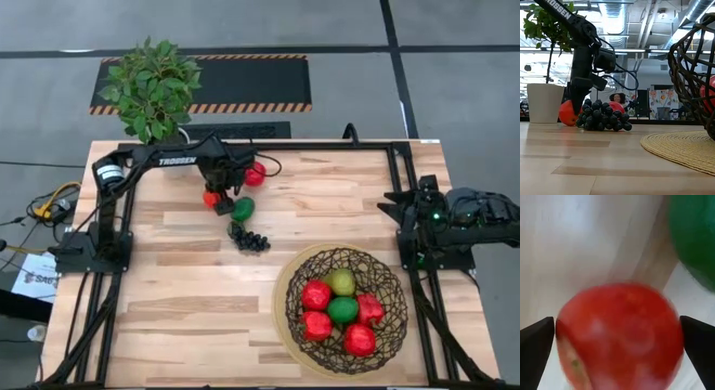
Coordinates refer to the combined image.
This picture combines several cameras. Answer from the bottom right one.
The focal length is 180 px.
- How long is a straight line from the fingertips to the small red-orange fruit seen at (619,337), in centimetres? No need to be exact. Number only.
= 3
